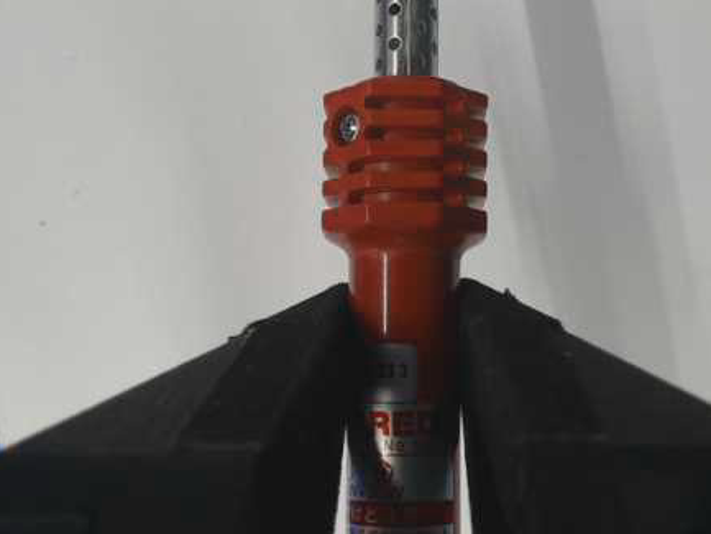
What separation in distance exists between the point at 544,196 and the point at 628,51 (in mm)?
32

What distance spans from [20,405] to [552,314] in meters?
0.109

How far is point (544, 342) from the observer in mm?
114

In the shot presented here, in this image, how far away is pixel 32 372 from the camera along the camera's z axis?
21.8 centimetres

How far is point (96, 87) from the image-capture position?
0.693ft

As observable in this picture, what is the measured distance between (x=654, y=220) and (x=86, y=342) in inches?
4.56

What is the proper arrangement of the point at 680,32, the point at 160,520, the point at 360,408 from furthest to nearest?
the point at 680,32 > the point at 360,408 > the point at 160,520

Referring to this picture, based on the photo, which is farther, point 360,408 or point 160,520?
point 360,408

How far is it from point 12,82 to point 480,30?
0.092m

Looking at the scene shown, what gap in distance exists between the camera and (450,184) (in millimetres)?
150

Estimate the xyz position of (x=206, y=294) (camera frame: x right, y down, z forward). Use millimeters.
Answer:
(-30, 6, 215)

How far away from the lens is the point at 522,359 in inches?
4.27

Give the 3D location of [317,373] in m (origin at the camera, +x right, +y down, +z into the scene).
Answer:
(-0.004, 0.012, 0.117)

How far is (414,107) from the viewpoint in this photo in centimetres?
15.0

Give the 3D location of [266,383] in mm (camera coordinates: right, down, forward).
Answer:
(-9, 11, 104)

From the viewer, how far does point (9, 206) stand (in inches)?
8.45

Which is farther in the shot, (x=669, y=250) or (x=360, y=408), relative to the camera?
(x=669, y=250)

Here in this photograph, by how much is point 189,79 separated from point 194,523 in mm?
147

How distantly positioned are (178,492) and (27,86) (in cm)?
15.2

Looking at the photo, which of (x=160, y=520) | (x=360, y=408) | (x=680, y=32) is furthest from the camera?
(x=680, y=32)

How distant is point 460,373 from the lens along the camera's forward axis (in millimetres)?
149

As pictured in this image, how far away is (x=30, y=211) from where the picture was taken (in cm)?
21.5

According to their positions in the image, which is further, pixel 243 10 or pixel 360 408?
pixel 243 10
